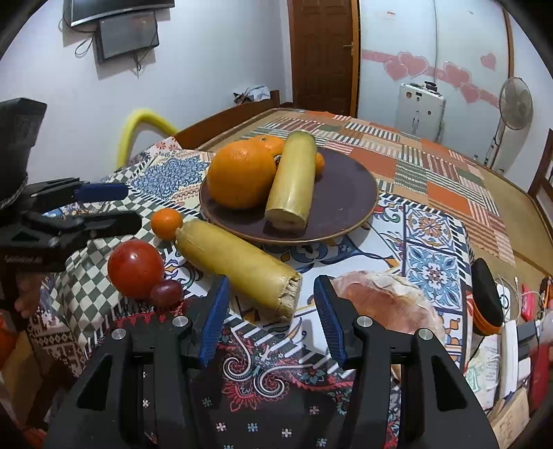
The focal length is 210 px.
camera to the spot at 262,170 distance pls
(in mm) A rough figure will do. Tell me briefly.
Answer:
The depth is 179 millimetres.
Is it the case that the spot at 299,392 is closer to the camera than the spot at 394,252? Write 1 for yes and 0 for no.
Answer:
1
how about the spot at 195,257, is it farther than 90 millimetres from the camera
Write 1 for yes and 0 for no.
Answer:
1
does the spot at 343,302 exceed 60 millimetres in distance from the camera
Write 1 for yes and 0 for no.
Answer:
1
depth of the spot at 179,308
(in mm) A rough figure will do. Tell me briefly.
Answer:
Roughly 149 millimetres.
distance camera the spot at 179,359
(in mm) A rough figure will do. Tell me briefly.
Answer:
About 57 millimetres.
